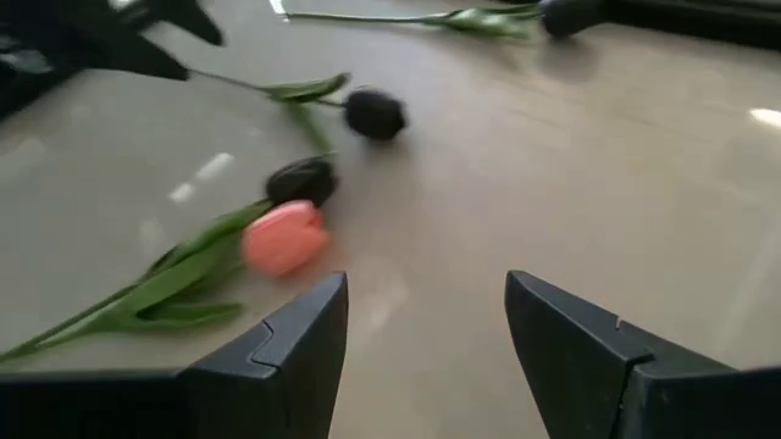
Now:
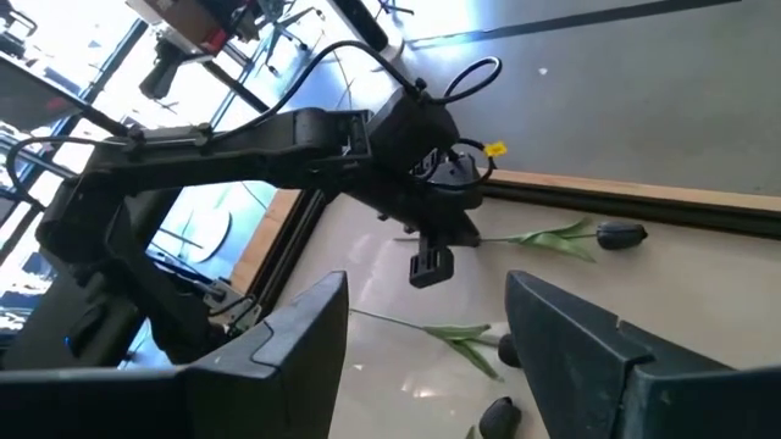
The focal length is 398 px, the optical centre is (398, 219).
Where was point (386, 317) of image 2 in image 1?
[220, 76]
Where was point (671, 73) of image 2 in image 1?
hidden
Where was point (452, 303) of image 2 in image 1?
[316, 69]
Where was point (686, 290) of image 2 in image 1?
[635, 86]
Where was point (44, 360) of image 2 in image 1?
out of view
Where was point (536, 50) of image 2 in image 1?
hidden
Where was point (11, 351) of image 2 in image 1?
out of view
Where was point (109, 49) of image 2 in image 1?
out of view
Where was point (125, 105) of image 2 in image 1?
out of view
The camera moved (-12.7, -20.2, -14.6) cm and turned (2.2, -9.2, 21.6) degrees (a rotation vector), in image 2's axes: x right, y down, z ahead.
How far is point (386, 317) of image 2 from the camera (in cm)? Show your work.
In image 1: (220, 76)
Lens distortion: small
Corrected for the turn = (220, 76) rotated by (-2.2, 9.2, -21.6) degrees = (259, 159)
Parallax in y = 159 - 317 = -158 px
Pixels from centre = 159 - 219 = -60 px
Depth = (focal length * move down - pixels from centre * move ahead) / parallax = (398 * (-20.2) - (-60) * (-14.6)) / (-158) = (-8039.6 - 876) / (-158) = -8915.6 / (-158) = 56.4 cm
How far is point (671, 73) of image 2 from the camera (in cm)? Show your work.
In image 1: hidden, so can't triangulate
Depth: about 143.6 cm
